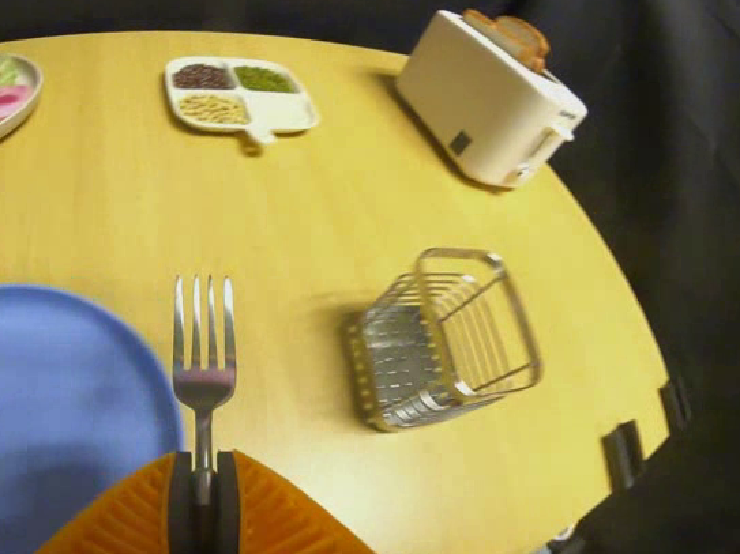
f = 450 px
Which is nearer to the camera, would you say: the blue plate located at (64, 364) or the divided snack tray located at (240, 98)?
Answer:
The blue plate, by the look of it.
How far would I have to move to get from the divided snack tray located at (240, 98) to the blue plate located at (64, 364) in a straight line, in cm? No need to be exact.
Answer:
Just about 35 cm.
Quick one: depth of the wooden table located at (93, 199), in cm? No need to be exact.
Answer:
Somewhere near 30 cm.
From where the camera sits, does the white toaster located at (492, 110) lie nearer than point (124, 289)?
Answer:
no
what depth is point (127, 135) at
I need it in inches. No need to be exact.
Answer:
I'd estimate 14 in.
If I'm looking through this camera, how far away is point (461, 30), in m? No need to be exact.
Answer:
About 0.43 m.
